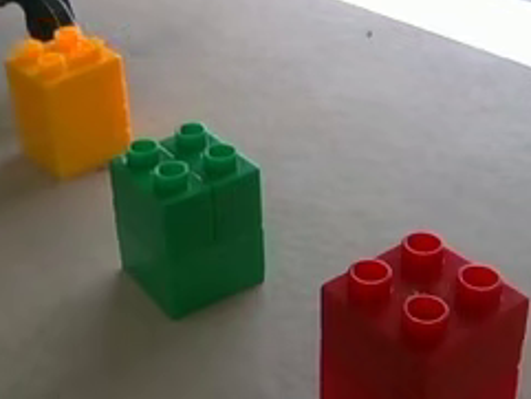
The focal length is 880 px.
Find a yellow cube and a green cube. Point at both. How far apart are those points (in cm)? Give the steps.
Yellow cube: pixel (71, 102), depth ≈ 29.1 cm
Green cube: pixel (188, 219), depth ≈ 22.1 cm
Offset across the image ≈ 5.2 cm
Depth offset = 29.1 - 22.1 = 7.0 cm
Total distance = √(offset across the image² + depth offset²) = √(5.2² + 7.0²) = 8.7 cm
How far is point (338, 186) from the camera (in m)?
0.281
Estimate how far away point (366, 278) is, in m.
0.186
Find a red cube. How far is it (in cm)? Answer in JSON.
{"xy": [424, 351], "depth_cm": 16.3}
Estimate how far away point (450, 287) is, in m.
0.180
